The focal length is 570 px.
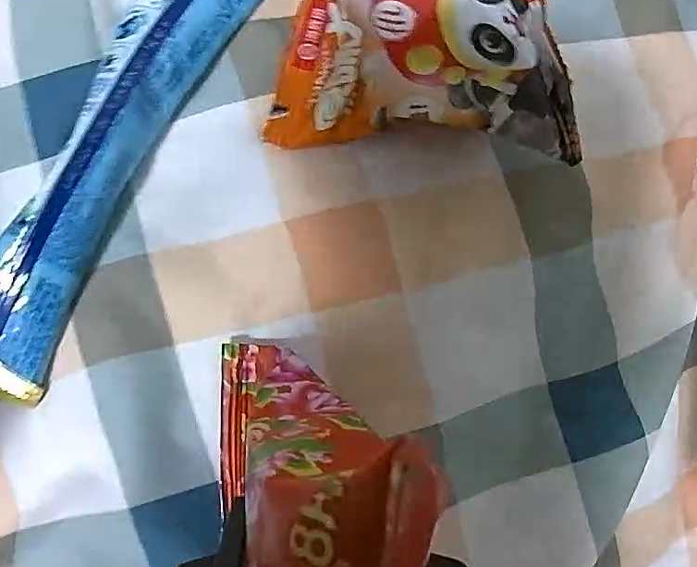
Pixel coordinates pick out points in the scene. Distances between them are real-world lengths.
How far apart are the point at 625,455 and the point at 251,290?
16.0 centimetres

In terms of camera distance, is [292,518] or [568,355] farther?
[568,355]

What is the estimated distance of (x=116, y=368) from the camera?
179 millimetres

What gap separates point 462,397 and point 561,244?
2.65 inches

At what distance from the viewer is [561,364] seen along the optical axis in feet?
0.658

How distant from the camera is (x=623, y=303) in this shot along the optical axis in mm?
205

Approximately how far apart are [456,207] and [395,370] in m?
0.061

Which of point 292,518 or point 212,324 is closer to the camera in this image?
point 292,518

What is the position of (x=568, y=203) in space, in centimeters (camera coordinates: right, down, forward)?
(8.2, -3.2, 20.2)

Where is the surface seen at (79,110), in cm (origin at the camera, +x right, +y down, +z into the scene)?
(-9.4, -6.5, 18.3)

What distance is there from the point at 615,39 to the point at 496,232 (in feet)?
0.332

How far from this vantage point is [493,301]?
197mm

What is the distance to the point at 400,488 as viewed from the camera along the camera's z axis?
0.071 m

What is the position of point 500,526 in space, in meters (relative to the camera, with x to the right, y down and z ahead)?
(0.058, 0.089, 0.194)

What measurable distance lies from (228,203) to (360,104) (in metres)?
0.056

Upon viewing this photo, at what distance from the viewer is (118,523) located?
0.172 meters

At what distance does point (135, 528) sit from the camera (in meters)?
0.173

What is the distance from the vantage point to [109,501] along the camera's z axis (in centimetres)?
17.2

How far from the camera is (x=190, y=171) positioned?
7.42 inches

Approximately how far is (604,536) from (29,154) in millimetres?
268
